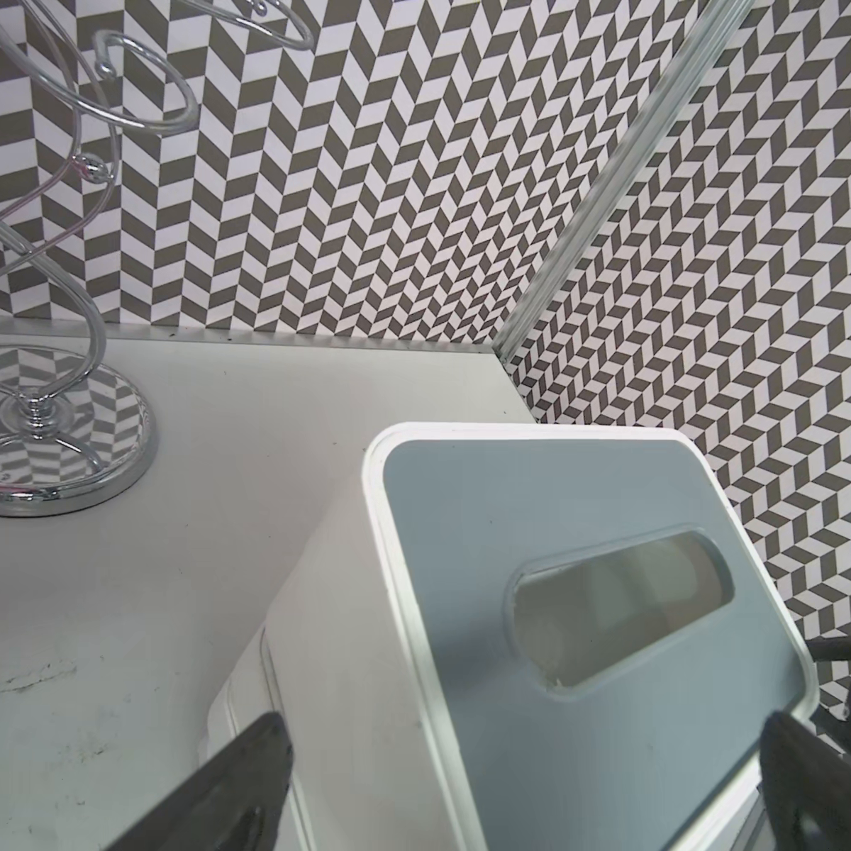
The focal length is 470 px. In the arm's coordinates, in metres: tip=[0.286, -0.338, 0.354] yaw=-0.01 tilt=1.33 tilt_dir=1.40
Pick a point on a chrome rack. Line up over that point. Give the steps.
Chrome rack: pixel (25, 442)
Where the gripper would land: (447, 748)
Gap right in the image ≈ -0.225 m
Gap up in the image ≈ 0.231 m
Image right, in the arm's axes = (cos(yaw), sin(yaw)) = (cos(-0.01), sin(-0.01)) = (1.000, -0.010)
Image up, in the arm's axes = (-sin(yaw), cos(yaw)) = (0.010, 1.000)
Move = gap right · image right + gap up · image up = -0.225 · (1.000, -0.010) + 0.231 · (0.010, 1.000) = (-0.223, 0.233) m
New position = tip + move = (0.286, -0.338) + (-0.223, 0.233) = (0.063, -0.105) m
Length of the move = √((-0.223)² + 0.233²) = 0.323 m
Already lined up (within 0.02 m)? 0.323 ≥ 0.02, so no
